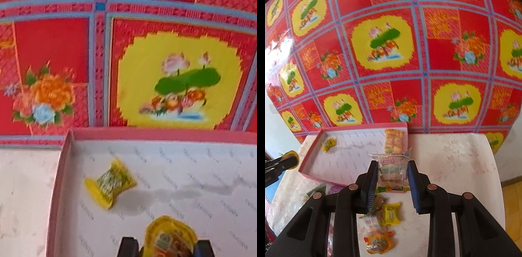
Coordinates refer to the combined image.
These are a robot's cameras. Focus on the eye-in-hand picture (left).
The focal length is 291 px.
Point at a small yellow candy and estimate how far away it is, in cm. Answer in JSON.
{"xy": [110, 182], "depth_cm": 25.5}
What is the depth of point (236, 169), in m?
0.315
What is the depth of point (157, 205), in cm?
26.8
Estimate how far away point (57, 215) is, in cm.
22.7
